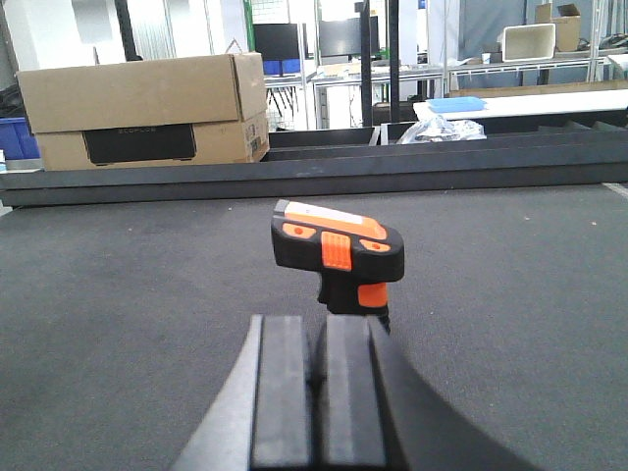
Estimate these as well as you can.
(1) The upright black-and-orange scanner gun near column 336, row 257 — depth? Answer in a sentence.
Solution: In camera coordinates, the upright black-and-orange scanner gun near column 336, row 257 has a depth of 348 mm.
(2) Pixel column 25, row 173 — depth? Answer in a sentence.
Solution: In camera coordinates, pixel column 25, row 173 has a depth of 1086 mm.
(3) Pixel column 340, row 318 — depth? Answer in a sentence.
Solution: In camera coordinates, pixel column 340, row 318 has a depth of 113 mm.
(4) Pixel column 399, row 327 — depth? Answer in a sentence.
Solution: In camera coordinates, pixel column 399, row 327 has a depth of 532 mm.
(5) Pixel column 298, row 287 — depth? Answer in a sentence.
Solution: In camera coordinates, pixel column 298, row 287 has a depth of 640 mm.
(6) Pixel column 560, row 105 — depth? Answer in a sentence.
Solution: In camera coordinates, pixel column 560, row 105 has a depth of 2119 mm.
